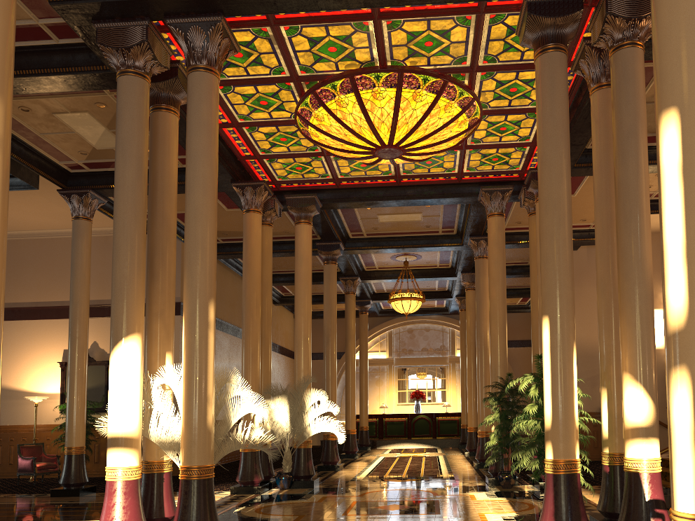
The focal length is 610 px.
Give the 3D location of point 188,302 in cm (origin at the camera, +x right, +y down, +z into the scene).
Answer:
(-173, 48, 684)

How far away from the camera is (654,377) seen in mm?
5997

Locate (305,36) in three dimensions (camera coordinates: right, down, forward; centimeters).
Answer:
(-54, -276, 831)

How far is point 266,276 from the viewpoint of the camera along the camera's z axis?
12.7 metres

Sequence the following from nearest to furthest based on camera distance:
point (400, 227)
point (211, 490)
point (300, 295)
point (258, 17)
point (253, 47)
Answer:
point (211, 490), point (258, 17), point (253, 47), point (300, 295), point (400, 227)

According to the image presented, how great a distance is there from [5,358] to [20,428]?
183 centimetres

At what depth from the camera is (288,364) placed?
27097 mm

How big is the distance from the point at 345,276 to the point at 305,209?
24.3 feet

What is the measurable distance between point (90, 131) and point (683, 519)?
35.1 ft

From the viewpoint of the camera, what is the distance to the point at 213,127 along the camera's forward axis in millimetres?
7396

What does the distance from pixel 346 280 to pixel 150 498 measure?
525 inches

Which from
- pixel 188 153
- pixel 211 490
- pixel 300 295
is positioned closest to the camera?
pixel 211 490

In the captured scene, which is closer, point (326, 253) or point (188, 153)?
point (188, 153)

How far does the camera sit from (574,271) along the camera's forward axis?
16.9m

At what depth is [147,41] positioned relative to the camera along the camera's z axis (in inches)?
296

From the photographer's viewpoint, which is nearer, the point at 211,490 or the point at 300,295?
the point at 211,490

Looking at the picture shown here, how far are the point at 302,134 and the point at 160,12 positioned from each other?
3.53m

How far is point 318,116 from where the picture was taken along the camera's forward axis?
9731mm

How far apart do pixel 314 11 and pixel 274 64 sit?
126cm

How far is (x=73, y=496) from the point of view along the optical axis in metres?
11.2

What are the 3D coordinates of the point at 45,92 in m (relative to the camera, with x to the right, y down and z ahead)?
(-4.13, -2.22, 9.17)

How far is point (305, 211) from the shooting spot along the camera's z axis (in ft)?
42.3

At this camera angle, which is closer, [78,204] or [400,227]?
[78,204]
